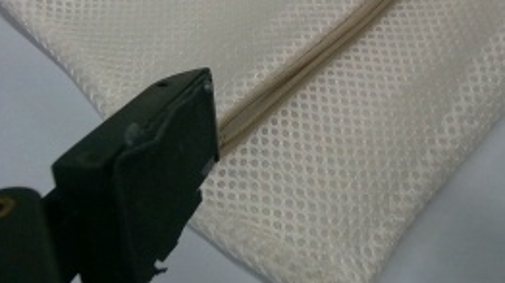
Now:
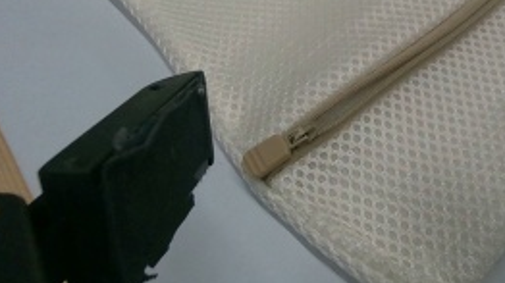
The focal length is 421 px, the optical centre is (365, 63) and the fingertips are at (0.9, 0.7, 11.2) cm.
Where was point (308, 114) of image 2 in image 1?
[219, 122]
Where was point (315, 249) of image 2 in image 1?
[226, 251]
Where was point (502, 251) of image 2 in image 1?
[402, 231]
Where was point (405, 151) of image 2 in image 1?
[312, 147]
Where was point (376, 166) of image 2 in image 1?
[285, 165]
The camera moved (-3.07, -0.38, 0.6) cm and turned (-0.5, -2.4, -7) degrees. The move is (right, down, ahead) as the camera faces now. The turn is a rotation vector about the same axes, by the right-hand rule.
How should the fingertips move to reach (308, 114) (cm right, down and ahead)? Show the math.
Same point in image 1: (219, 122)
Lens distortion: small
With the camera's turn undone = (219, 122) rotated by (0.5, 2.4, 7) degrees = (233, 101)
Shift in x = 233 - 308 = -75 px
Pixels from centre = 233 - 365 = -132 px
Depth = (focal length * move right - pixels from centre * move ahead) / shift = (421 * (-3.07) - (-132) * 0.6) / (-75) = (-1292.47 - (-79.2)) / (-75) = -1213.27 / (-75) = 16.2 cm
Right of the camera = (x - centre x) * depth / focal length = (308 - 365) * 16.2 / 421 = -2.2 cm
Down from the camera = (y - centre y) * depth / focal length = (114 - 63) * 16.2 / 421 = 2.0 cm
From the fingertips = (right, down, depth) - fingertips = (-2.2, 2.0, 16.2) - (0.9, 0.7, 11.2) = (-3.1, 1.3, 5.0) cm
Between the fingers? no
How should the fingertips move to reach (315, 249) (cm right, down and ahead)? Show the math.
Same point in image 1: (226, 251)
Lens distortion: small
With the camera's turn undone = (226, 251) rotated by (0.5, 2.4, 7) degrees = (225, 227)
Shift in x = 225 - 315 = -90 px
Pixels from centre = 225 - 365 = -140 px
Depth = (focal length * move right - pixels from centre * move ahead) / shift = (421 * (-3.07) - (-140) * 0.6) / (-90) = (-1292.47 - (-84)) / (-90) = -1208.47 / (-90) = 13.4 cm
Right of the camera = (x - centre x) * depth / focal length = (315 - 365) * 13.4 / 421 = -1.6 cm
Down from the camera = (y - centre y) * depth / focal length = (249 - 63) * 13.4 / 421 = 5.9 cm
From the fingertips = (right, down, depth) - fingertips = (-1.6, 5.9, 13.4) - (0.9, 0.7, 11.2) = (-2.5, 5.2, 2.2) cm
Between the fingers? no
